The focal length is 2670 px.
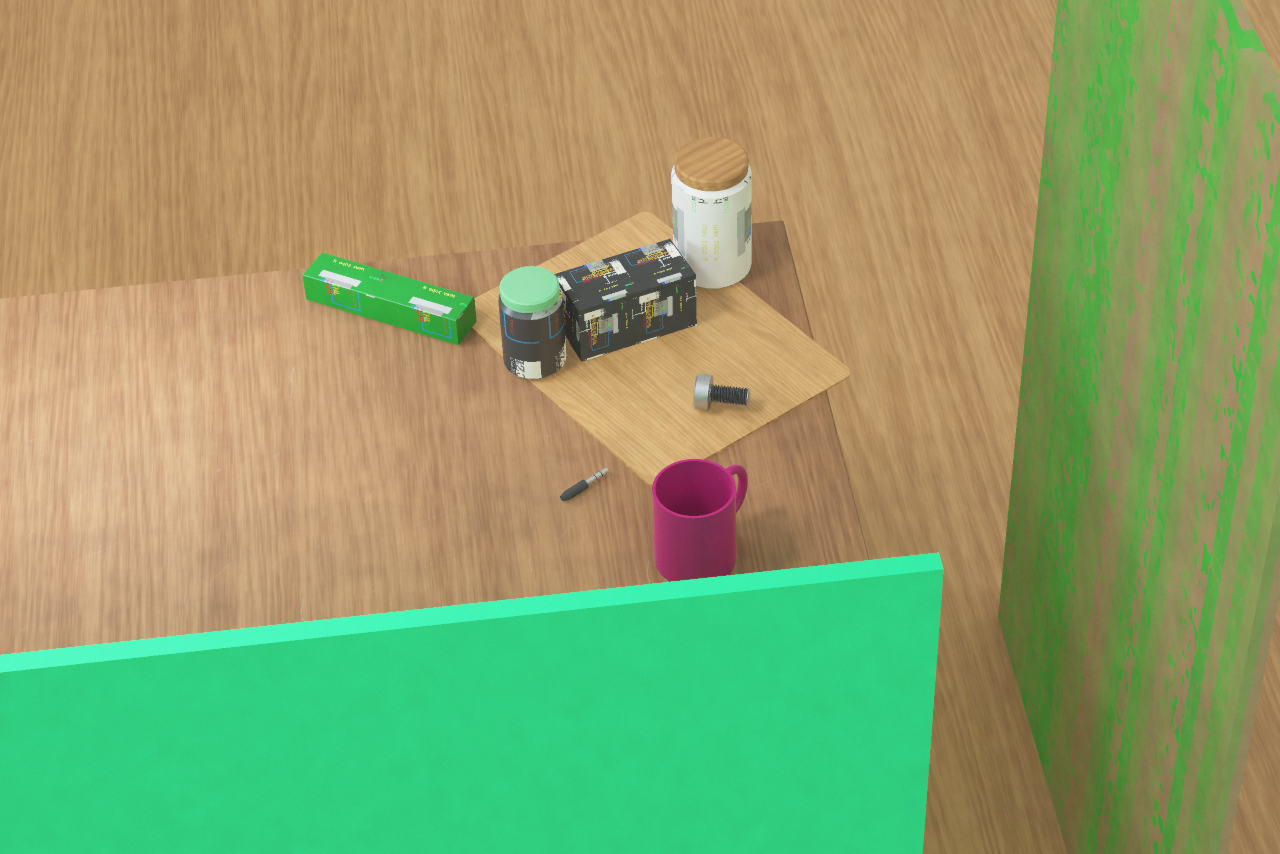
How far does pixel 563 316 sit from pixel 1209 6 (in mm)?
796

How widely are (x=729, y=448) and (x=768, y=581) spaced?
485 mm

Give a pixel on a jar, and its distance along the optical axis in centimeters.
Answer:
(532,322), 278.5 centimeters

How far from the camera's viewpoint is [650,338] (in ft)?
9.469

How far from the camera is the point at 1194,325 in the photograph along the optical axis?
8.161 ft

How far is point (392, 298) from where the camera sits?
289.4cm

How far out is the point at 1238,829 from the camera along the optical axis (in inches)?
130.14

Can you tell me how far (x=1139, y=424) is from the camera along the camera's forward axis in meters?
2.725

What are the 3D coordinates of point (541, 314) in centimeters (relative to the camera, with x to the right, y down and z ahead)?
(-10.3, -11.7, 278.4)

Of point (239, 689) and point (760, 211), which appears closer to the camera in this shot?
point (239, 689)

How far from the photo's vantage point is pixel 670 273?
285.3 cm

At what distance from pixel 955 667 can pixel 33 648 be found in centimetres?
136.2

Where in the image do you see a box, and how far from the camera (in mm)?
(390, 298), 2894 mm

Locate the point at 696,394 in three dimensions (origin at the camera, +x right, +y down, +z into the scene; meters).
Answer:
(0.059, -0.034, 2.781)

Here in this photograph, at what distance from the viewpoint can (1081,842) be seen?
3202mm

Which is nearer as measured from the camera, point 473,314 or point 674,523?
point 674,523

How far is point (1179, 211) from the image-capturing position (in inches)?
98.33

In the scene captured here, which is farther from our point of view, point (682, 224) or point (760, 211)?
point (760, 211)

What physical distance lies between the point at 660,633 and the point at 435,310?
685 millimetres
